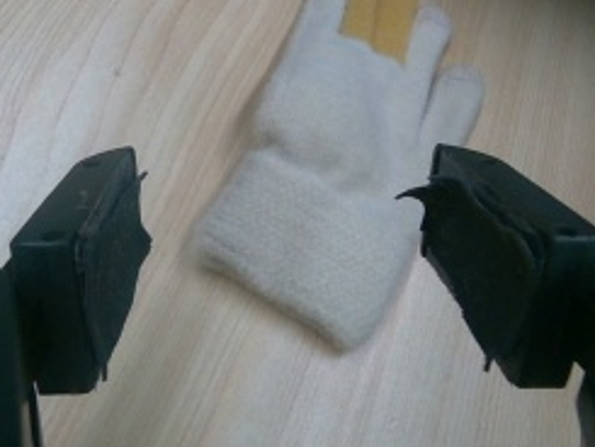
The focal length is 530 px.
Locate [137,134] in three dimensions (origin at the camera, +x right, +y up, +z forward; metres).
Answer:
(-0.068, 0.037, 0.216)

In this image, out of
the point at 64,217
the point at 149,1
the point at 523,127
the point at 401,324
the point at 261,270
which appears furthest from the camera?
the point at 523,127

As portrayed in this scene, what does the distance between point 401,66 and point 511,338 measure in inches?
8.25

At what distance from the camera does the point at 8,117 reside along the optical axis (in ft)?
0.666

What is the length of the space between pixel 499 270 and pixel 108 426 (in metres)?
0.140

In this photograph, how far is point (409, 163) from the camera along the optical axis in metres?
0.248

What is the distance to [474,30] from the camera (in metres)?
0.306

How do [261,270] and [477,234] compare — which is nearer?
[477,234]

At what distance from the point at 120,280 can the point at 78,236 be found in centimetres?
1.8

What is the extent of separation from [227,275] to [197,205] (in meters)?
0.032

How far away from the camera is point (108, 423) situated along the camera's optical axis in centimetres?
17.1

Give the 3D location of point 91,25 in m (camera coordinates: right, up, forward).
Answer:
(-0.096, 0.092, 0.232)

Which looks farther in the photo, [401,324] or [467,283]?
[401,324]

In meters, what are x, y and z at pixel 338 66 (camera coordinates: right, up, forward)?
(0.018, 0.071, 0.240)

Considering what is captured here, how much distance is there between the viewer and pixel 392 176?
23.8 centimetres

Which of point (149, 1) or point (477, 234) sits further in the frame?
point (149, 1)

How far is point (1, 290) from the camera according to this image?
6.9 cm

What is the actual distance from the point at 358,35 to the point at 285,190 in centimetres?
10.2

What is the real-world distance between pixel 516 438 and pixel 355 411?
0.212ft

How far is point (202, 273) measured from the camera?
7.92 inches

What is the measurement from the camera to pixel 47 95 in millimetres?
212

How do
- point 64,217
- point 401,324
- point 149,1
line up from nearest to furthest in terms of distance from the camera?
1. point 64,217
2. point 401,324
3. point 149,1

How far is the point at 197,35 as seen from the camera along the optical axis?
24.7 centimetres
